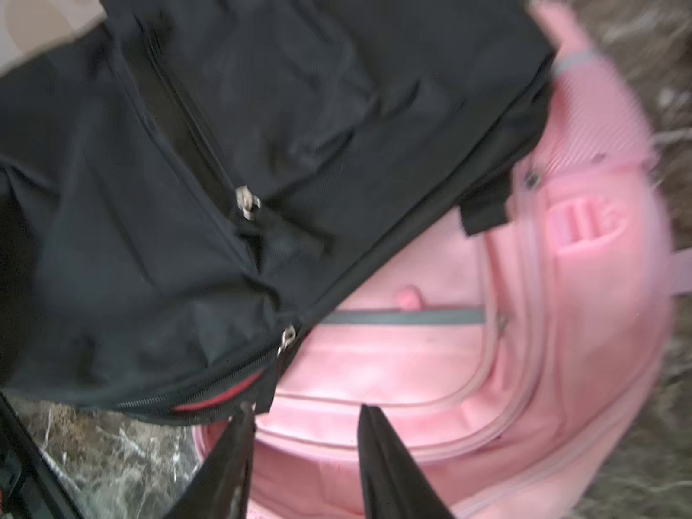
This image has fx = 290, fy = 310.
Query: I need the offset from my fingertips to the silver zipper slider @ x=249, y=204 along my own left/right, up/down and forward/back axes.
Result: left 4.0 centimeters / up 3.0 centimeters / forward 13.0 centimeters
